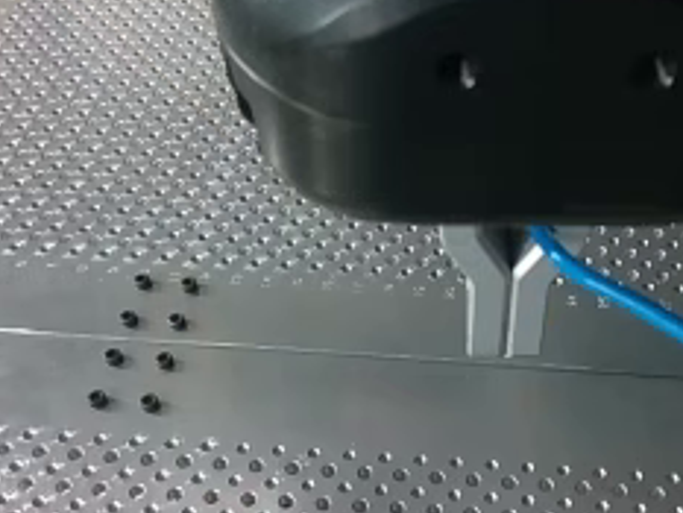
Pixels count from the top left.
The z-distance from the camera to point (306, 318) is 56.5cm.
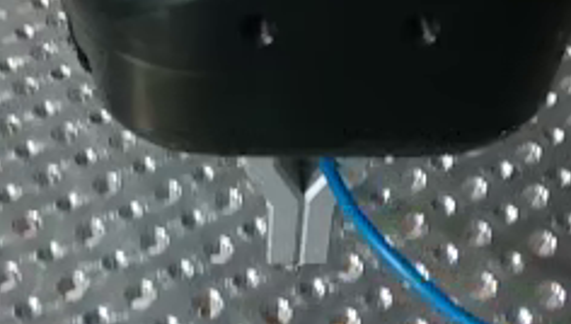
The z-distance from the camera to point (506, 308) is 22.0cm.
